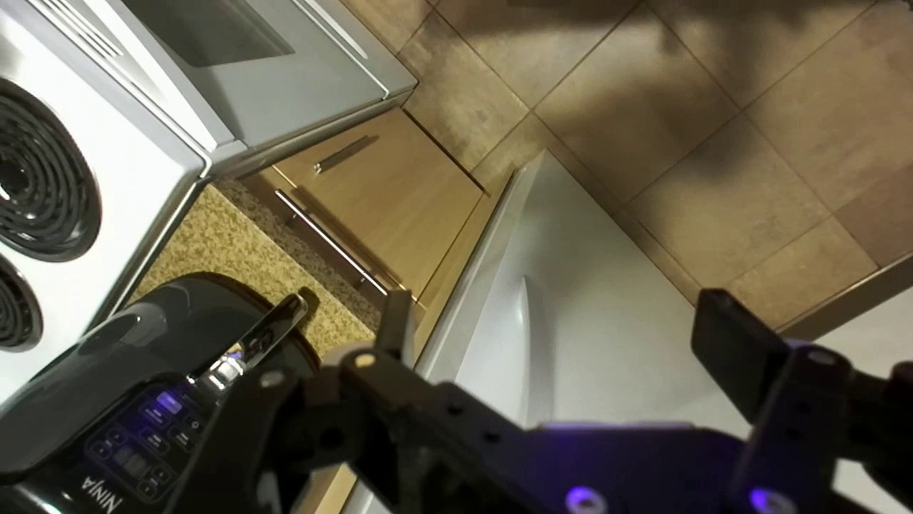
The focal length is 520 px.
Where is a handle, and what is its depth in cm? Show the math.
Position in the image: (280, 193)
Opposite edges: (274, 192), (379, 291)
Size in the image = sqrt((379 - 274)**2 + (291 - 192)**2) = 144 px
Physical size ~ 20.0 cm
Distance from the camera = focal length * physical size / size in the image = 520 * 20.0 / 144 = 72.2 cm
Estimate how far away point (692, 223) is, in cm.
132.6
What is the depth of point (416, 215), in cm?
101.4
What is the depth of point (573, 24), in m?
1.230
